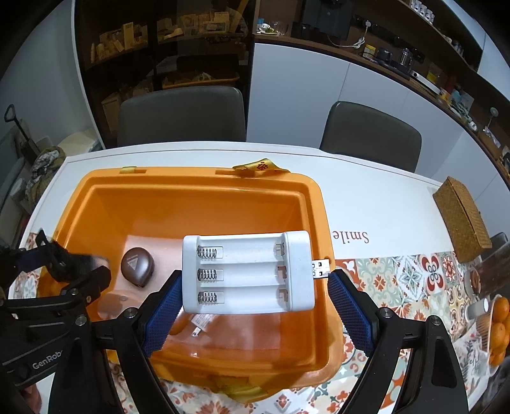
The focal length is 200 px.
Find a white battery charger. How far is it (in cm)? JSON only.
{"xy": [247, 274], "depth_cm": 10.9}
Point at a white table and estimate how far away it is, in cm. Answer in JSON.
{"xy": [367, 204], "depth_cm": 39.1}
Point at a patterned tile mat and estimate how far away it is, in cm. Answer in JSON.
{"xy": [398, 280], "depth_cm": 29.3}
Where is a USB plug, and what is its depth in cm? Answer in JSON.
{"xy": [320, 269], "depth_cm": 11.2}
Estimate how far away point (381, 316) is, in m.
0.066
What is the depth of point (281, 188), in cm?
20.3
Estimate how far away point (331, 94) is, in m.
0.682
